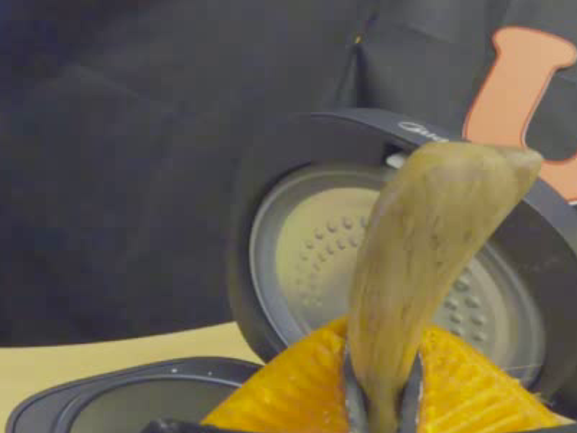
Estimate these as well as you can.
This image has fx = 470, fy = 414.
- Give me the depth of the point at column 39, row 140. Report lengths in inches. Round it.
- About 38in.
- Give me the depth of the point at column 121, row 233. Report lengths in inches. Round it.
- About 40in.
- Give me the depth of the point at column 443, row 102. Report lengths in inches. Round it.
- About 33in.
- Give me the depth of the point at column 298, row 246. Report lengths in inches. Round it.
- About 11in.
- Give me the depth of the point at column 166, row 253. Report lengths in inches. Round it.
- About 41in.
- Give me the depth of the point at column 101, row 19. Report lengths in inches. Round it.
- About 34in.
